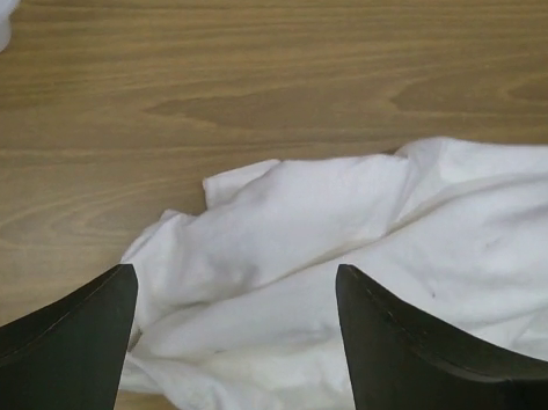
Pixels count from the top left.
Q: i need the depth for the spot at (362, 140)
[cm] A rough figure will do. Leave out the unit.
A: 36
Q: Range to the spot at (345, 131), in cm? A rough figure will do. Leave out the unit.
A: 35
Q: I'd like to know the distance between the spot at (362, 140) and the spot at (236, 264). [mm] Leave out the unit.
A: 142
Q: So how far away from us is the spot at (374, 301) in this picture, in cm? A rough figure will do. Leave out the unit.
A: 11
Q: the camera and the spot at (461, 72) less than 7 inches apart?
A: no
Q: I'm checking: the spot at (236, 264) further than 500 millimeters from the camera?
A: no
